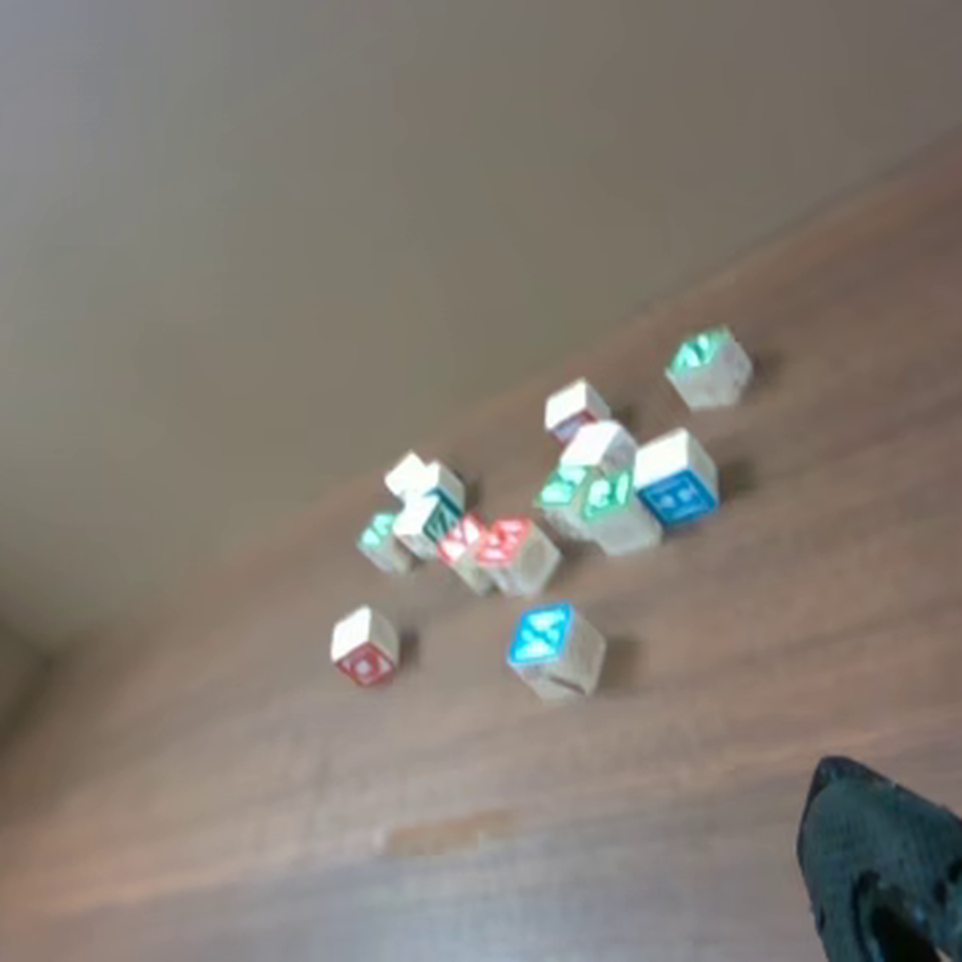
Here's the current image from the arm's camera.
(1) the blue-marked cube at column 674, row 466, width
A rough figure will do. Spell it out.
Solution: Four centimetres.
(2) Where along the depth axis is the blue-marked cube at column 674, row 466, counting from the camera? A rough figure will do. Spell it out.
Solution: Forty-two centimetres.
